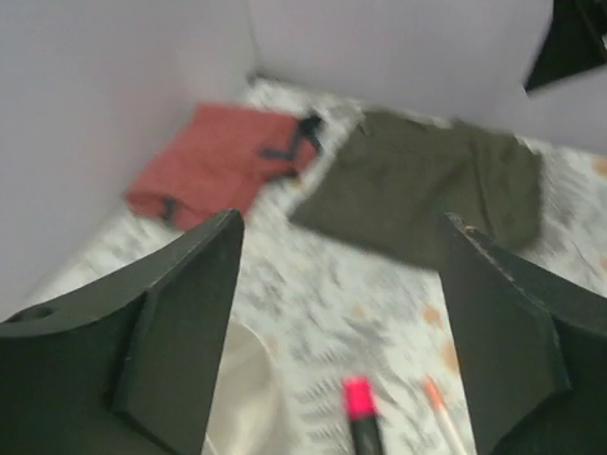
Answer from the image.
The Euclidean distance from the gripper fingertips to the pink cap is 36.7 centimeters.
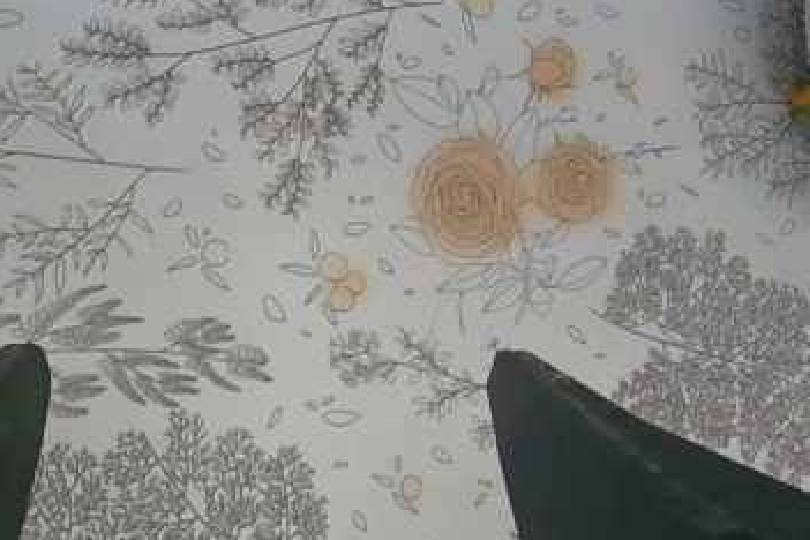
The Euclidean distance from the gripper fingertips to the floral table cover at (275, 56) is 14.8 centimeters.
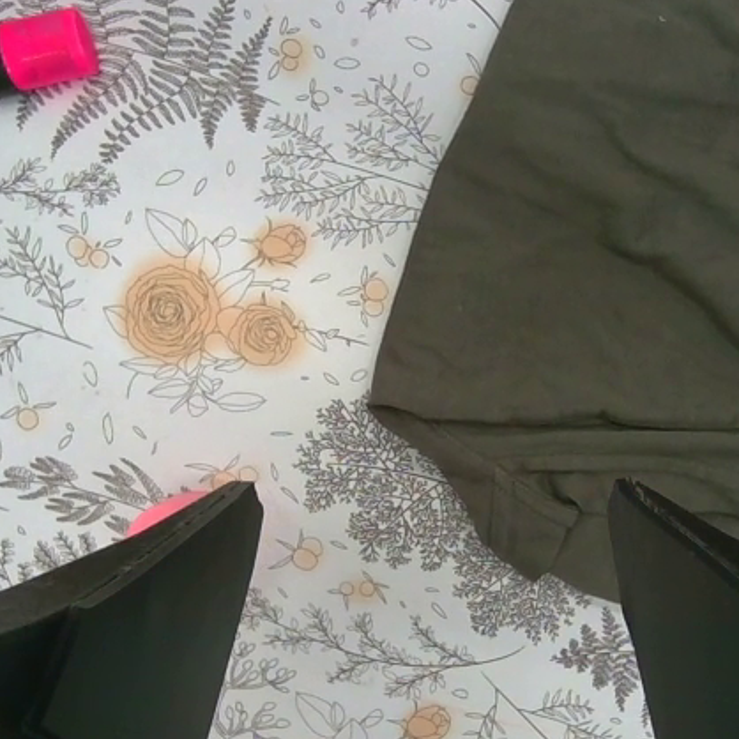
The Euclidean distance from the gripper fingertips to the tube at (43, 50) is 26.0 centimeters.
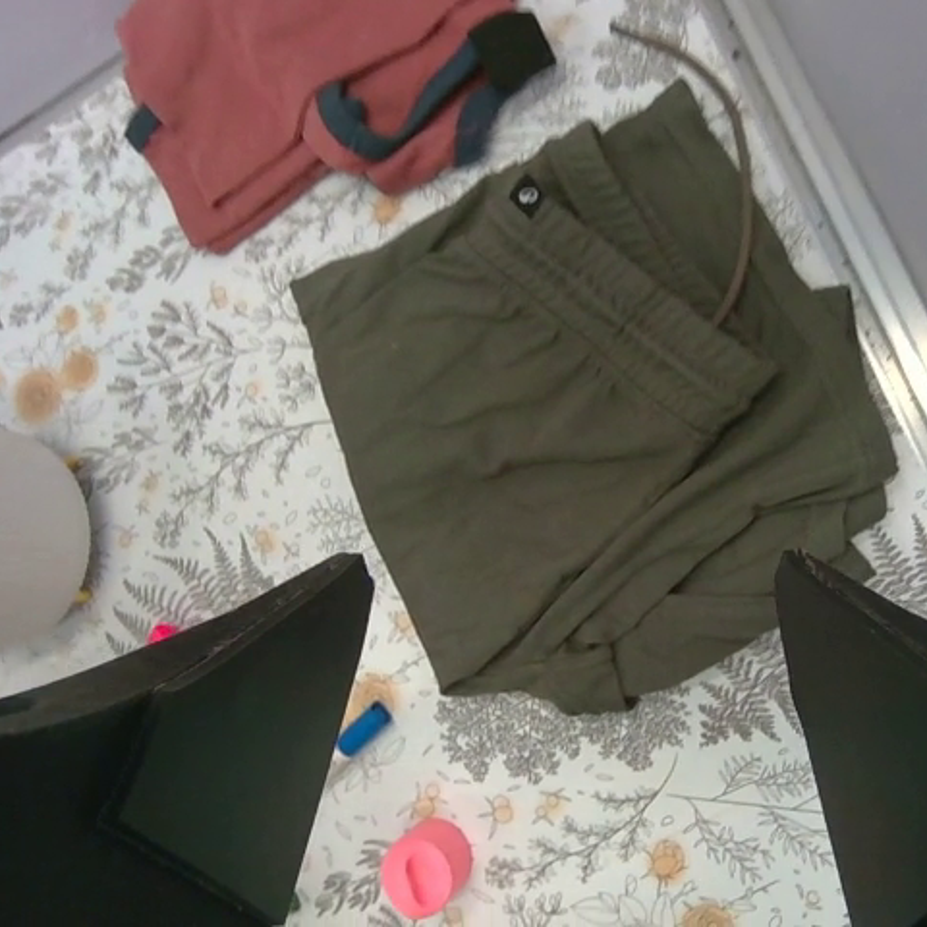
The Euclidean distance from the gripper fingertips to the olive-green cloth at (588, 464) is 24.6 centimeters.
